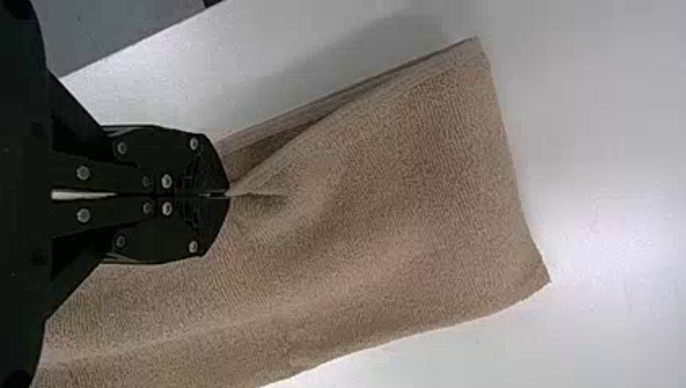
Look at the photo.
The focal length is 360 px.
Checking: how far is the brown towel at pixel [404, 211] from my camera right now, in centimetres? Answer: Approx. 23 cm.
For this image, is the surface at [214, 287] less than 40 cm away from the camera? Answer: Yes.
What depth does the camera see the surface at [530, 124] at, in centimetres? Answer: Approx. 23 cm.
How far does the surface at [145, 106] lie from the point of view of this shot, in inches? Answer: Approx. 8 in.
